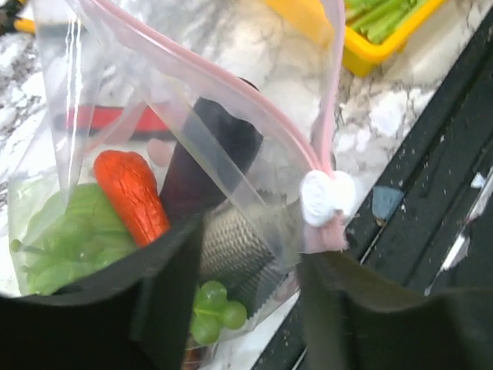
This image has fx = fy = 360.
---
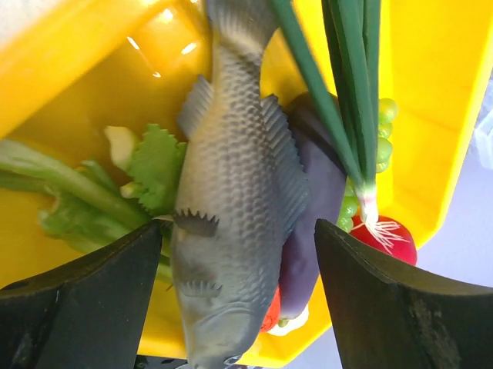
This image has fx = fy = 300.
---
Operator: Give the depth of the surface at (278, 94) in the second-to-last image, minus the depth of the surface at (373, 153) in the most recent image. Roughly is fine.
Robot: 21 cm.
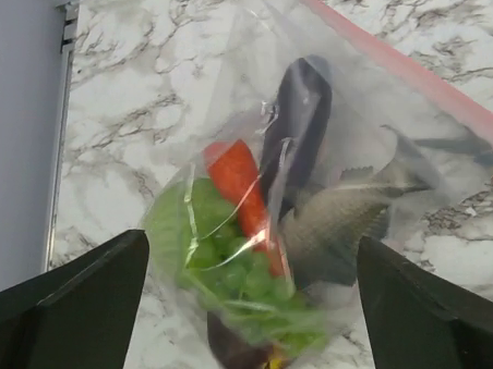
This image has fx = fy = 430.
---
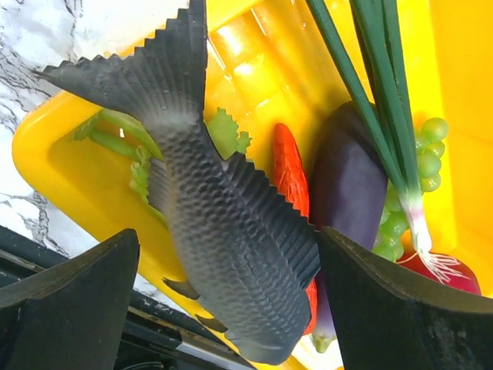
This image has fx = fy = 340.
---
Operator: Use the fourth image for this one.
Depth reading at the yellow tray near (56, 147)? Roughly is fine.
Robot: 13 cm.
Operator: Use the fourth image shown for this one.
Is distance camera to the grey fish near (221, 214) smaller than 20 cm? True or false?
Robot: True.
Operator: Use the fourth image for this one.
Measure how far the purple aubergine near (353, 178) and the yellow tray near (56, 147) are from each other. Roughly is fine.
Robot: 16 cm.
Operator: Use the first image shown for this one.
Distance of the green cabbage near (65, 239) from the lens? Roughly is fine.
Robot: 25 cm.
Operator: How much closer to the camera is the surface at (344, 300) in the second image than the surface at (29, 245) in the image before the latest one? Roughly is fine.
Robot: 46 cm.
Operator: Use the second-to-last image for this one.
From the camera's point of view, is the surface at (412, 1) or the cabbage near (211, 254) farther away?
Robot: The surface at (412, 1).
